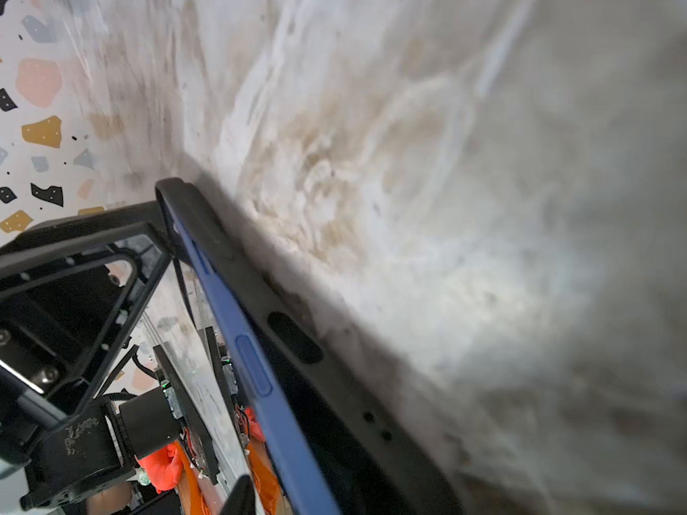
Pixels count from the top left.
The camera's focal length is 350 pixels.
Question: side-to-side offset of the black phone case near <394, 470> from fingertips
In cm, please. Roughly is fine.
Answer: Right by 2 centimeters

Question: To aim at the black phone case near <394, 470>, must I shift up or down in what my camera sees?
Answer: Up

